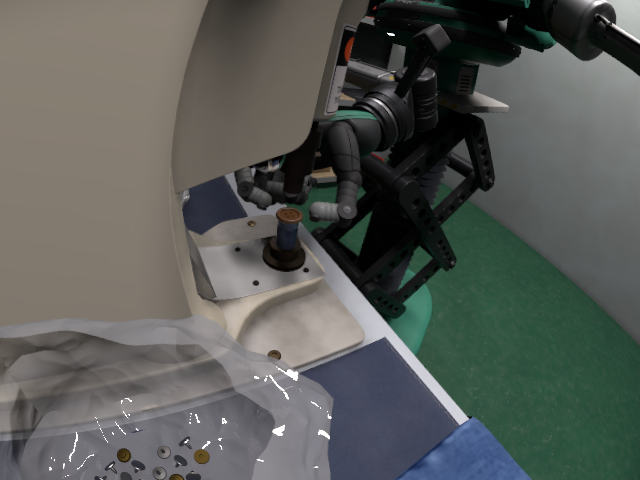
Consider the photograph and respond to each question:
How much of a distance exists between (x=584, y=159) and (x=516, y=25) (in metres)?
1.84

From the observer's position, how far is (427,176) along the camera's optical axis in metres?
0.68

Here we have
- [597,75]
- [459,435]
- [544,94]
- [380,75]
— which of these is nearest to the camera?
[459,435]

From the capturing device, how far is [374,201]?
86.4cm

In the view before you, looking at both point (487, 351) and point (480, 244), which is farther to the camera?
point (480, 244)

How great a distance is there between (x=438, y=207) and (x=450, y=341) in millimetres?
754

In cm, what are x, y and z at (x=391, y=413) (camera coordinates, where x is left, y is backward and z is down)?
(-4.9, -19.2, 11.9)

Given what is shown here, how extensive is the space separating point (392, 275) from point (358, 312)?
0.60 m

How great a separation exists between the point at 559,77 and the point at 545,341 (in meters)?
1.73

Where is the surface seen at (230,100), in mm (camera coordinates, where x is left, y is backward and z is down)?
(38, -122, -59)

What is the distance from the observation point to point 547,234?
190.4 centimetres

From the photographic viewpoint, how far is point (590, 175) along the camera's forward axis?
1.53 m

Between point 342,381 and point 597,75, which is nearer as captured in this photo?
point 342,381

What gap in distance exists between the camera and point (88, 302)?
12.9 cm

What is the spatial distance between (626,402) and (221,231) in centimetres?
201.9

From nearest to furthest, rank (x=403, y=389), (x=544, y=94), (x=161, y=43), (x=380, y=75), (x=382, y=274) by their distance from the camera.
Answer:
(x=161, y=43)
(x=403, y=389)
(x=380, y=75)
(x=382, y=274)
(x=544, y=94)

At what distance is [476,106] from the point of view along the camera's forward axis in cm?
50.0

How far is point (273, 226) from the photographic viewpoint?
33.7cm

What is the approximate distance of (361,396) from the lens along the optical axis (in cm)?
20.0

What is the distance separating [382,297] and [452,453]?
0.60 metres

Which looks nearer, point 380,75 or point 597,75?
point 380,75

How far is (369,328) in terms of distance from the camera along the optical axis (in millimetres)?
254

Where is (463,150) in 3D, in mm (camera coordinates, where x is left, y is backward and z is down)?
(-1216, -2419, -758)
